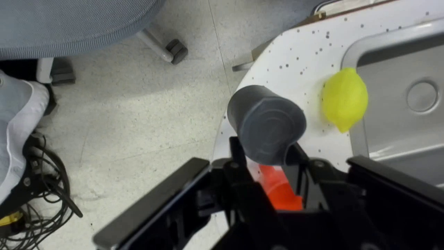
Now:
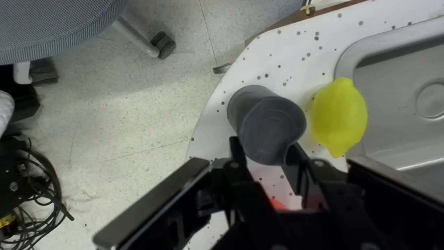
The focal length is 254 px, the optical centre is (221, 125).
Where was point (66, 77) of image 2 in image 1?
[83, 79]
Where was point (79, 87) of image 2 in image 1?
[95, 89]
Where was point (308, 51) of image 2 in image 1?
[320, 46]
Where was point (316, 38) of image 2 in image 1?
[327, 36]
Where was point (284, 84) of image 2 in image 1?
[301, 73]
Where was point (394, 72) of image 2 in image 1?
[389, 70]
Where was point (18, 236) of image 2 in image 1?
[23, 234]
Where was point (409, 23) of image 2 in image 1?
[399, 27]
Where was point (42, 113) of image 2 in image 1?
[57, 112]
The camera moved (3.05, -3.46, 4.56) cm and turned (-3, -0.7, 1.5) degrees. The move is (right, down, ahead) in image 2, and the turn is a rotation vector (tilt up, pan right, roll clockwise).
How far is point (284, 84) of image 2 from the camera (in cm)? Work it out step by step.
Same point in image 1: (301, 73)
Lens distortion: small
With the camera's turn undone = (301, 73) rotated by (3, 0.7, -1.5) degrees = (304, 57)
Parallax in y = 57 − 84 = -27 px
Pixels from centre = 57 − 125 = -68 px
Depth = (focal length × move down − pixels from centre × move ahead) / parallax = (254 × (-3.46) − (-68) × 4.56) / (-27) = (-878.84 − (-310.08)) / (-27) = -568.76 / (-27) = 21.1 cm
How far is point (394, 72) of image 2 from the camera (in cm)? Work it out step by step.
Same point in image 1: (389, 70)
Lens distortion: small
With the camera's turn undone = (389, 70) rotated by (3, 0.7, -1.5) degrees = (394, 51)
Parallax in y = 51 − 72 = -21 px
Pixels from centre = 51 − 125 = -74 px
Depth = (focal length × move down − pixels from centre × move ahead) / parallax = (254 × (-3.46) − (-74) × 4.56) / (-21) = (-878.84 − (-337.44)) / (-21) = -541.4 / (-21) = 25.8 cm
